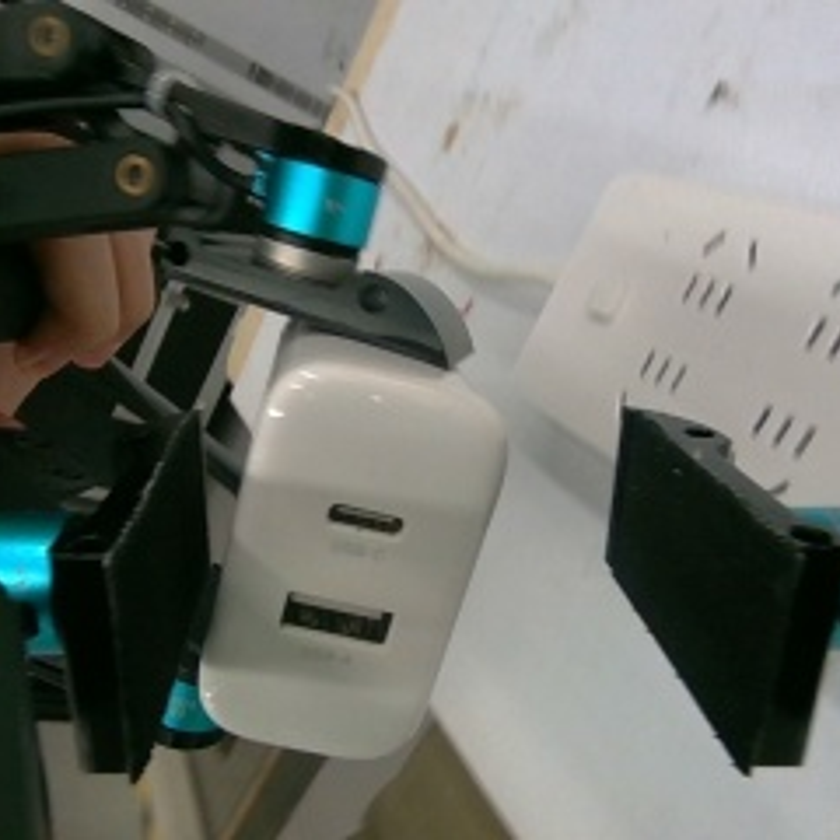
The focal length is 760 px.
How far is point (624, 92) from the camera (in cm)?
31.1
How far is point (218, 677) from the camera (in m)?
0.098
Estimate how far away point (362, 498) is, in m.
0.078
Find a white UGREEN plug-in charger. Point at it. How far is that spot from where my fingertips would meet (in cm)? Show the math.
Where the fingertips would meet: pixel (391, 463), depth ≈ 11.2 cm
White UGREEN plug-in charger: pixel (376, 463), depth ≈ 7.7 cm
Forward = object depth - fingertip depth = 7.7 - 11.2 = -3.5 cm
Right of the fingertips ≈ -0.4 cm
Down from the fingertips ≈ -0.2 cm
Straight-line distance = sqrt(forward^2 + right^2 + down^2) = sqrt((-3.5)^2 + (-0.4)^2 + (-0.2)^2) = 3.5 cm
